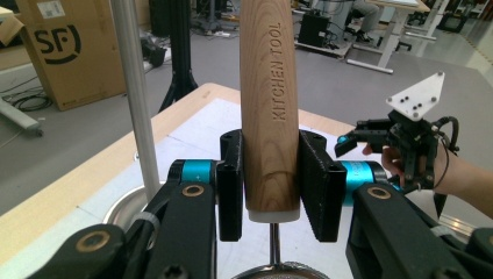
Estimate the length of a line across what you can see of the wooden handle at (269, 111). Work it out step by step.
True size ≈ 2.1 cm
Edges: (242, 112), (297, 110)
Size in the image = √((297 − 242)² + (112 − 110)²) = 55 px
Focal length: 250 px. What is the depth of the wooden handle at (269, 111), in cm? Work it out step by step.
Distance from the camera = focal length × true size / size in the image = 250 × 2.1 / 55 = 9.5 cm
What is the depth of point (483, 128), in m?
2.065
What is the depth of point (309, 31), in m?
3.149
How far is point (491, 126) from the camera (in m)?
2.118
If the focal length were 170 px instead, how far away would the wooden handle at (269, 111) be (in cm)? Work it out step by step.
Distance from the camera = focal length × true size / size in the image = 170 × 2.1 / 55 = 6.5 cm
